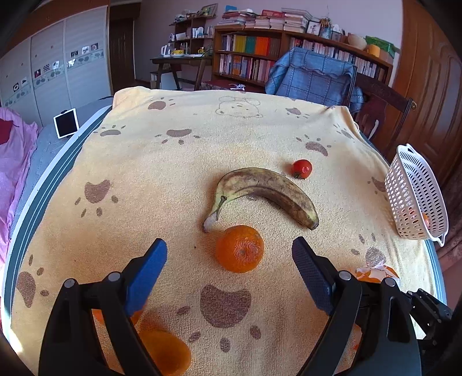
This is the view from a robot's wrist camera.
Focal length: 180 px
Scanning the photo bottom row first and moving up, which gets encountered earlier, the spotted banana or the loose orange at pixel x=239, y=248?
the loose orange
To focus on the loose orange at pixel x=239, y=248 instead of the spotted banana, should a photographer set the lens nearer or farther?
nearer
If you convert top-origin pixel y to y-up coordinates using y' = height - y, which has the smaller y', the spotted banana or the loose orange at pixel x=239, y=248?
the loose orange
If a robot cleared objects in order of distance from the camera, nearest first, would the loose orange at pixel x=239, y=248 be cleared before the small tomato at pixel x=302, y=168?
yes
